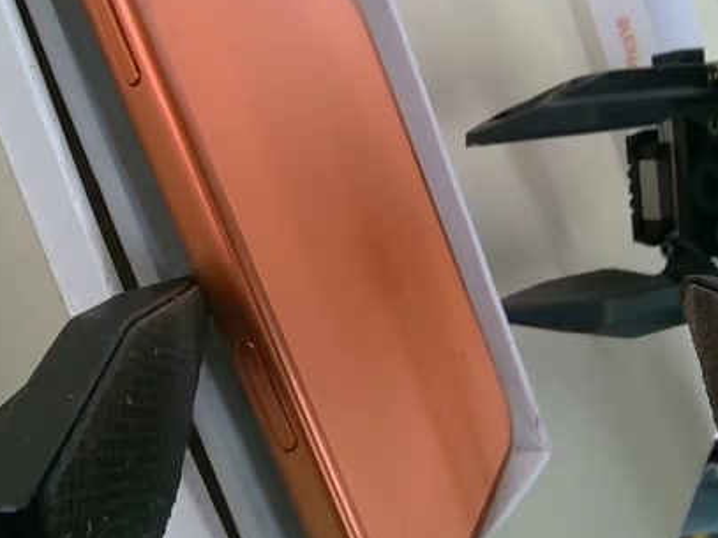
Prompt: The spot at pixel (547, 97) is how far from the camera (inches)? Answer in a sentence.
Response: Seen from the camera, the spot at pixel (547, 97) lies at a depth of 7.1 in.

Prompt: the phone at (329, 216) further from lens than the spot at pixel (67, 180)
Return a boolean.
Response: true

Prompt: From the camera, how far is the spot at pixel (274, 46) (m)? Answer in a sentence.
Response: From the viewpoint of this photo, the spot at pixel (274, 46) is 0.122 m away.

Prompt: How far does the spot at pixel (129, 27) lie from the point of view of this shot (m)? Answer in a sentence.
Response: The distance from the camera to the spot at pixel (129, 27) is 0.094 m.

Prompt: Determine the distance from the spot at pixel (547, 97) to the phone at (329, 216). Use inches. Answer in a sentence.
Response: The actual distance between the spot at pixel (547, 97) and the phone at (329, 216) is close to 3.4 in.

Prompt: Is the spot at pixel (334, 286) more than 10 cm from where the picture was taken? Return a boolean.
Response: true

